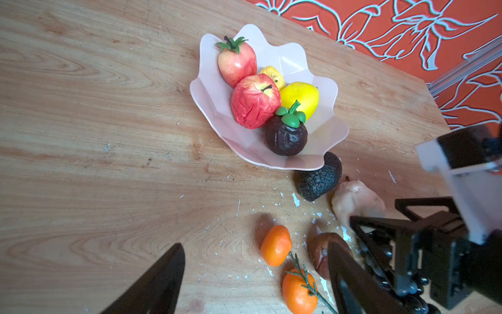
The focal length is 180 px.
To approach the small yellow fruit @ x=302, y=92 from its side facing away from the gripper, should you come in from the right or left, in the camera's view? Return JSON. Answer: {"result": "right"}
Is the small yellow fruit @ x=302, y=92 in the direction the gripper goes when it moves left in the camera image? Return JSON. Answer: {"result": "no"}
